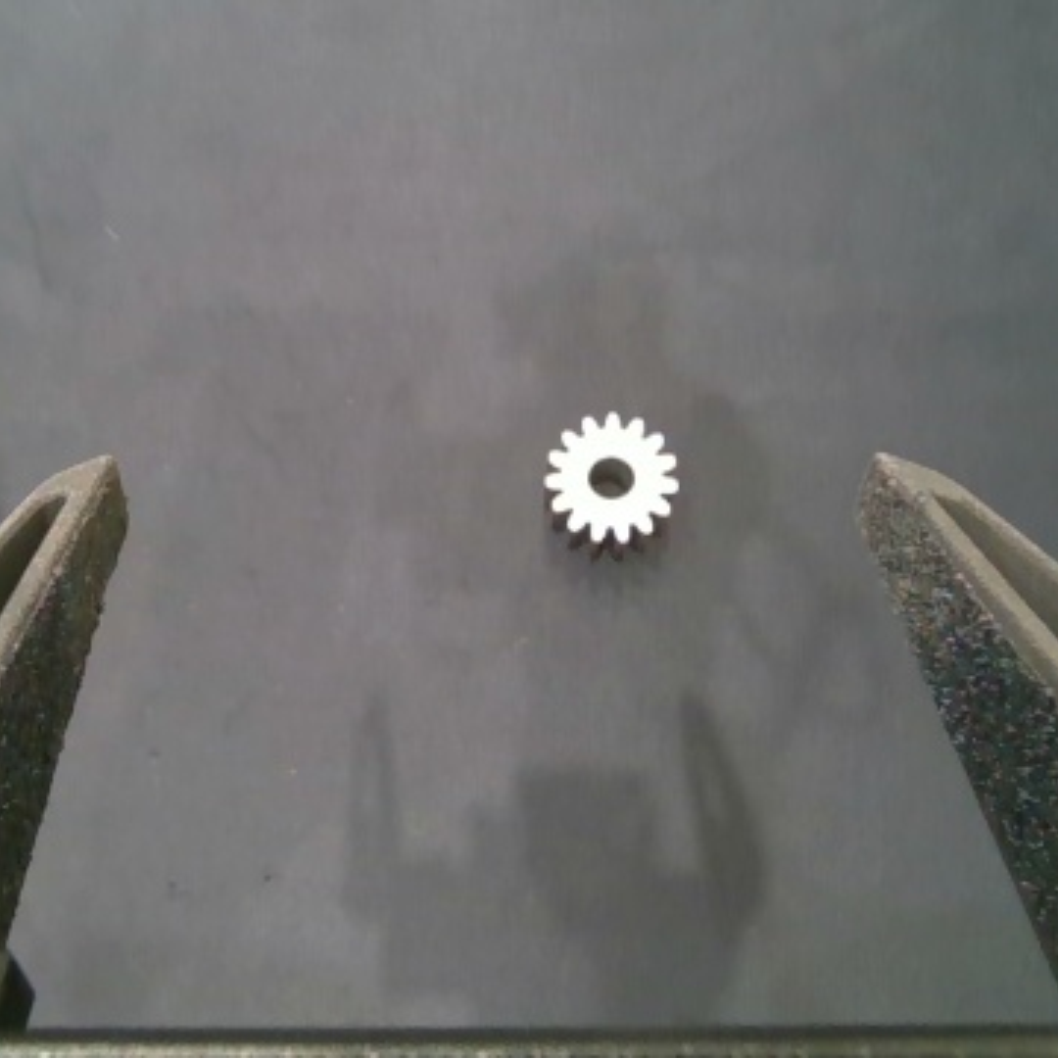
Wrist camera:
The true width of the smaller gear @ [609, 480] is four centimetres.
